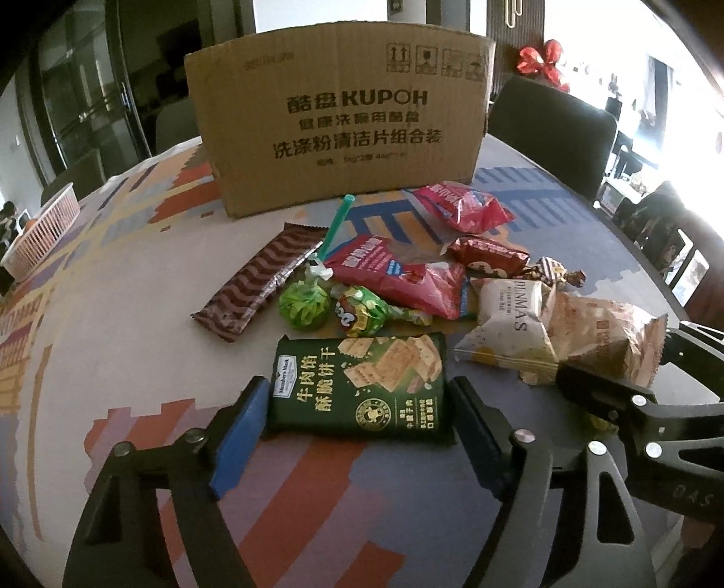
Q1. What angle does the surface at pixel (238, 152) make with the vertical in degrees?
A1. 2

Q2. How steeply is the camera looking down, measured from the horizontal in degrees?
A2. 50

